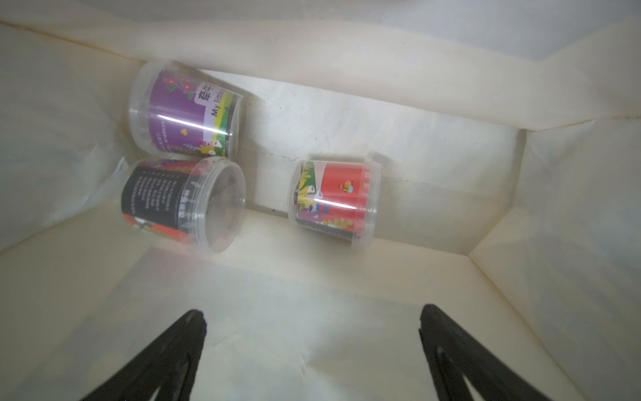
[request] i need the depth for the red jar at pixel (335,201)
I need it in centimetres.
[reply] About 18.3 cm.
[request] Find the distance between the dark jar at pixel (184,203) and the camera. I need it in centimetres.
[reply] Close to 15.7 cm.
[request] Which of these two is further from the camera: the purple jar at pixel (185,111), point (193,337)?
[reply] The purple jar at pixel (185,111) is the farther one.
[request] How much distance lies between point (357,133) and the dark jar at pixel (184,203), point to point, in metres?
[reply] Best guess: 0.162 m.
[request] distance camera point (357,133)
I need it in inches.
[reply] I'd say 8.8 in.
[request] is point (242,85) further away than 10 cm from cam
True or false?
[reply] true
